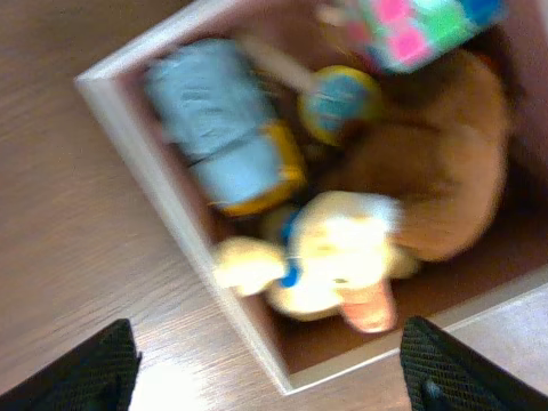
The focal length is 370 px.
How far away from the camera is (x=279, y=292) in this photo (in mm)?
218

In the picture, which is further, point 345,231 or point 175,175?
point 175,175

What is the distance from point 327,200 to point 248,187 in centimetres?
4.2

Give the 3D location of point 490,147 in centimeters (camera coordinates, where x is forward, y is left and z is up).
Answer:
(18.2, -10.7, 2.8)

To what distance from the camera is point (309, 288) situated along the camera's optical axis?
8.27 inches

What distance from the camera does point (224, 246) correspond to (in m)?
0.196

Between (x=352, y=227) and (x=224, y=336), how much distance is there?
183mm

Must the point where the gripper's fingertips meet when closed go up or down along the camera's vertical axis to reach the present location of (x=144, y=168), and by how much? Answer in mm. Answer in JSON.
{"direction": "up", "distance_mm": 51}

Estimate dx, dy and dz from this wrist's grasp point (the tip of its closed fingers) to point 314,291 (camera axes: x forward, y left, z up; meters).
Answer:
(0.115, -0.024, -0.015)

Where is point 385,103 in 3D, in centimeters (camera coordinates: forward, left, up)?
(21.3, -6.4, 5.9)

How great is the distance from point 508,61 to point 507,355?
0.781 feet

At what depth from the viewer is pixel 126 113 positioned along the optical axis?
167mm

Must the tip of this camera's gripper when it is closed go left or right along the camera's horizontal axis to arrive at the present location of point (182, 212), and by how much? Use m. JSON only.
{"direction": "left", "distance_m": 0.043}

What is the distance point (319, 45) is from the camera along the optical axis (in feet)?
0.766

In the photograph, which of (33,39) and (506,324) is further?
(506,324)

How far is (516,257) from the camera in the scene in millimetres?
208

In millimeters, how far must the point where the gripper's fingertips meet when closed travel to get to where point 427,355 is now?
38

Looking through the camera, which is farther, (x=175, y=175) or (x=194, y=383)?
(x=194, y=383)

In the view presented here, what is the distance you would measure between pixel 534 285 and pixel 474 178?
0.064 metres

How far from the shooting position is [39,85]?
244mm

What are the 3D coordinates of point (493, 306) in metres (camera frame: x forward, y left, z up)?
(0.189, -0.113, -0.052)

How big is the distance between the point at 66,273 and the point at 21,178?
7.8cm

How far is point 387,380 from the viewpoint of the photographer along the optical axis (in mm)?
311

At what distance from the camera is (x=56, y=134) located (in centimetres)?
25.4

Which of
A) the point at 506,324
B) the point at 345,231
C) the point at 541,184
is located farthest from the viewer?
the point at 506,324

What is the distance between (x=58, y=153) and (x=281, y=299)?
184mm

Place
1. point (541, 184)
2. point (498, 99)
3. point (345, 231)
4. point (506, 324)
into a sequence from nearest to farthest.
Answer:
point (345, 231) < point (498, 99) < point (541, 184) < point (506, 324)
